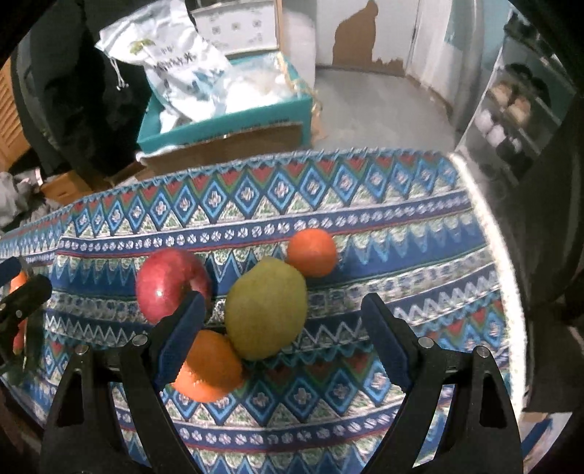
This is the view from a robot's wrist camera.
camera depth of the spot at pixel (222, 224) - 23 cm
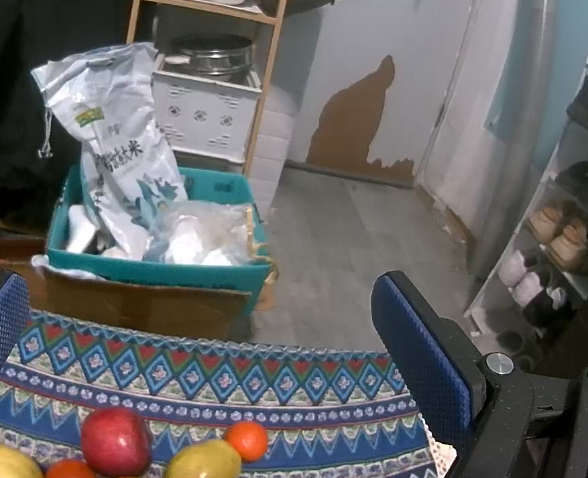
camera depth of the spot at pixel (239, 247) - 66 cm
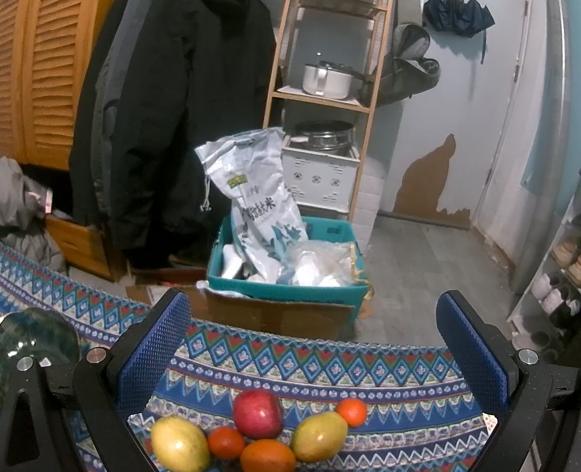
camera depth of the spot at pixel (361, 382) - 41 cm
